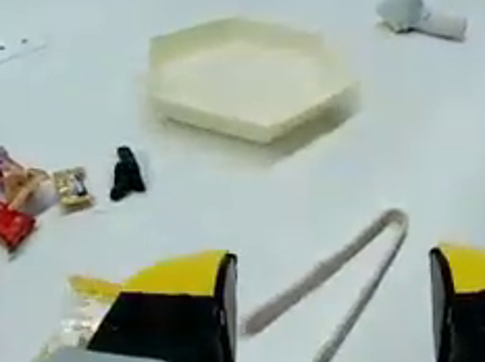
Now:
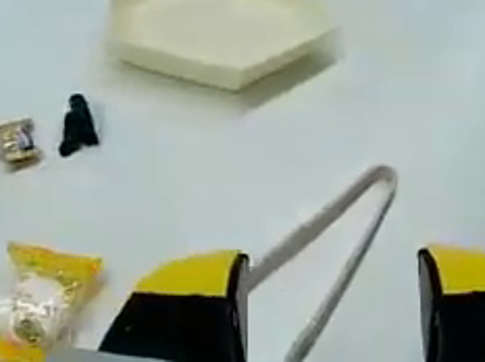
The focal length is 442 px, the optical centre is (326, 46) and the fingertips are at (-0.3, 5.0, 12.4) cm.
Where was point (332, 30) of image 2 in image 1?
[352, 84]
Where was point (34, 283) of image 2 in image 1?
[94, 308]
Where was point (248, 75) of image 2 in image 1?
[277, 129]
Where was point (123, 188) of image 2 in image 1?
[169, 229]
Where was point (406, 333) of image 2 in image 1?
[418, 346]
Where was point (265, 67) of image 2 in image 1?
[292, 121]
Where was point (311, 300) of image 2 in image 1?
[329, 323]
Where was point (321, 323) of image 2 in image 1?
[338, 342]
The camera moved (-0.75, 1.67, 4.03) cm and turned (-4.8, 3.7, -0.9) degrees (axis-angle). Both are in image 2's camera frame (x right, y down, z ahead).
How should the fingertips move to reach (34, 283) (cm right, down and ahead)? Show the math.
In image 1: (94, 308)
Lens distortion: too large to triangulate
Depth ≈ 14.3 cm
Right of the camera ≈ -13.0 cm
Down from the camera ≈ 10.6 cm
Offset = (right, down, depth) − fingertips = (-13.0, 10.6, 14.3) − (-0.3, 5.0, 12.4) = (-12.7, 5.6, 1.9) cm
Is that point where the fingertips would close? no
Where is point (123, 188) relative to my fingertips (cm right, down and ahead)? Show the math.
In image 1: (169, 229)
Lens distortion: too large to triangulate
Depth ≈ 22.8 cm
Right of the camera ≈ -11.8 cm
Down from the camera ≈ 8.3 cm
Offset = (right, down, depth) − fingertips = (-11.8, 8.3, 22.8) − (-0.3, 5.0, 12.4) = (-11.5, 3.3, 10.4) cm
Is that point where the fingertips would close? no
